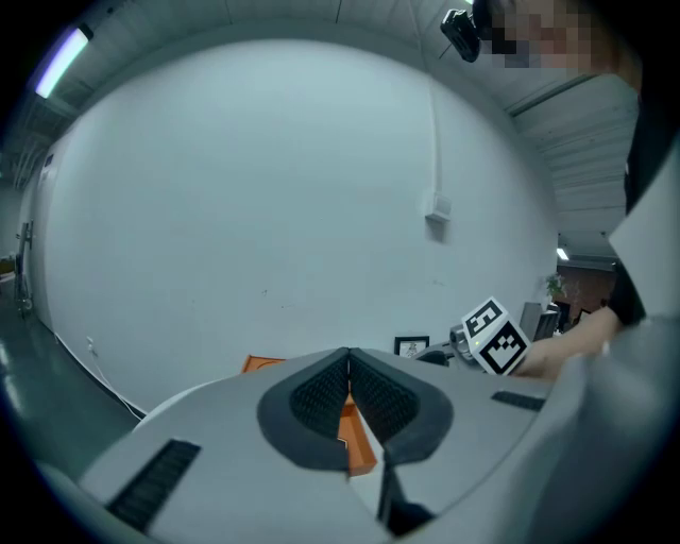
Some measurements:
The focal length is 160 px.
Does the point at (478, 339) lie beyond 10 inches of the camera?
No.
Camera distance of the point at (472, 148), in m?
It's 0.542 metres away.
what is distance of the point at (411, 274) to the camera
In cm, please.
About 52.5 centimetres.
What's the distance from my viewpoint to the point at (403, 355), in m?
Roughly 0.514 metres from the viewpoint.
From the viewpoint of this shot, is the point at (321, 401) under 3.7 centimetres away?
No.
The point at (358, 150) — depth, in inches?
I'd estimate 17.9 inches.
